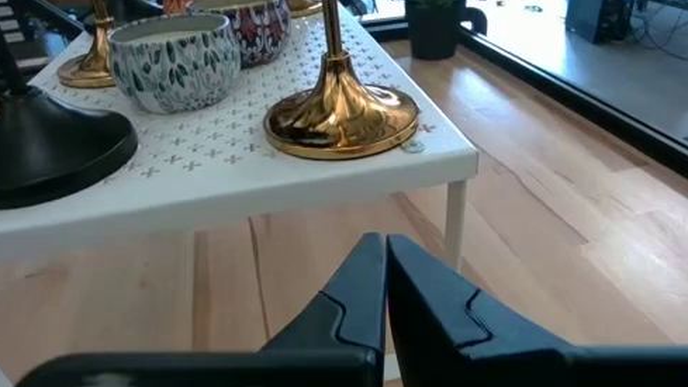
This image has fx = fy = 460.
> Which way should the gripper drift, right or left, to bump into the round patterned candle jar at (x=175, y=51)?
left
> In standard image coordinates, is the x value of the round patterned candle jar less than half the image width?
yes
